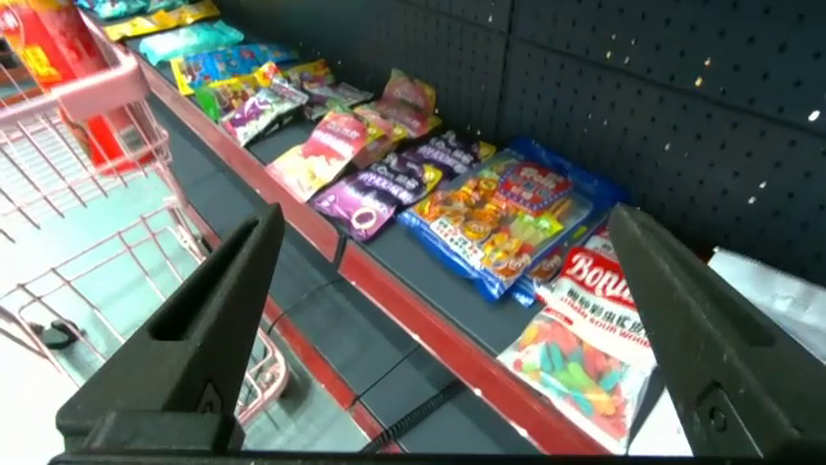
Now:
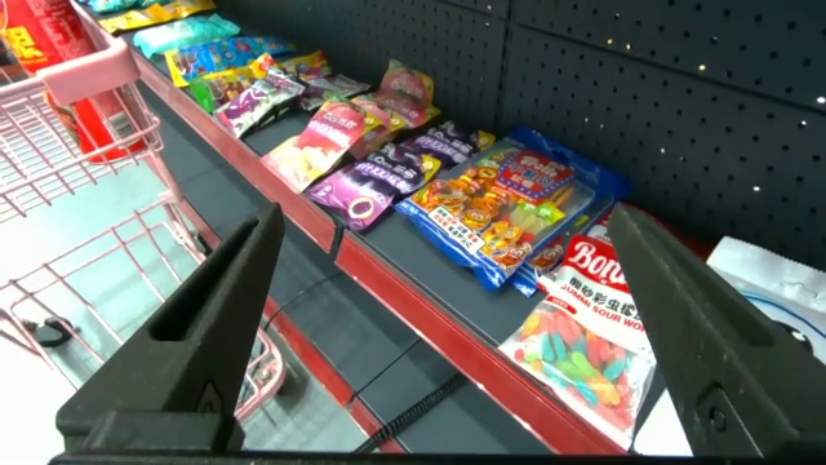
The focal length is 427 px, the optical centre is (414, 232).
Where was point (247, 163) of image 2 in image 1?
[251, 171]
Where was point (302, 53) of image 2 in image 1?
[305, 61]
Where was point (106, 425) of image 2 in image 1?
on the gripper
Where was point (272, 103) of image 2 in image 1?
[277, 113]
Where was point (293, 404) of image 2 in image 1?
[296, 407]
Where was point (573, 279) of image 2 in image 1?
[571, 291]
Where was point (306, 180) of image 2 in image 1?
[310, 189]
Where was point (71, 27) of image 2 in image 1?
[84, 45]
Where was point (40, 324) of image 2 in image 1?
[47, 327]
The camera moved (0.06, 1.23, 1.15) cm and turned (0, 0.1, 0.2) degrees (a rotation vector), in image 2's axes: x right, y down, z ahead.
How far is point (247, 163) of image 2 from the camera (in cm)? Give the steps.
In image 1: (251, 171)
Lens distortion: small
With the camera's turn undone = (251, 171) rotated by (0, -0.1, -0.2) degrees = (250, 172)
Disparity in y = 172 - 163 = 9 px, too small to triangulate
Depth by eye ~ 65.0 cm
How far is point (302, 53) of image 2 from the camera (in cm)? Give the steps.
In image 1: (305, 61)
Lens distortion: small
With the camera's turn undone = (305, 61) rotated by (0, -0.1, -0.2) degrees = (304, 61)
Disparity in y = 61 - 53 = 8 px, too small to triangulate
Depth by eye ~ 91.4 cm
